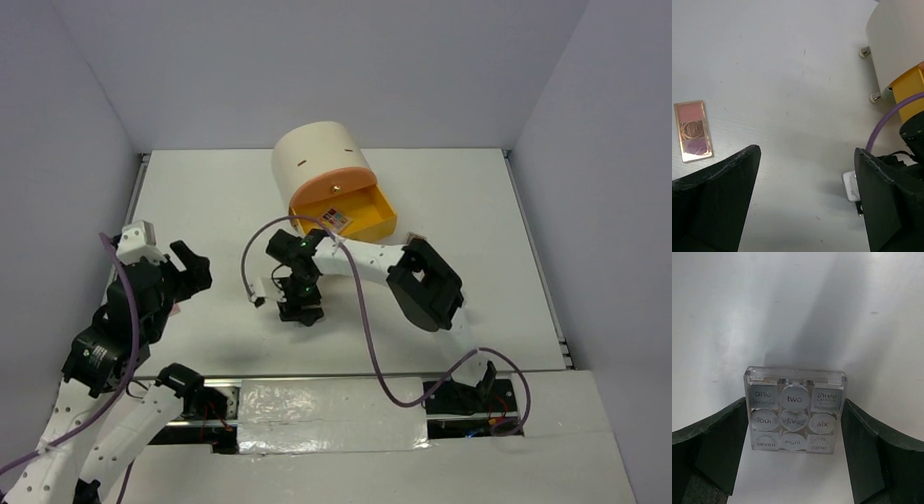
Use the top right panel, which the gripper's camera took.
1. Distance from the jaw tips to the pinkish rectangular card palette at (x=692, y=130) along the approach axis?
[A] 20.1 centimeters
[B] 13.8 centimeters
B
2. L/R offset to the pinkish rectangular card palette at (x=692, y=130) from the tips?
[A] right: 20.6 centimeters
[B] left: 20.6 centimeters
B
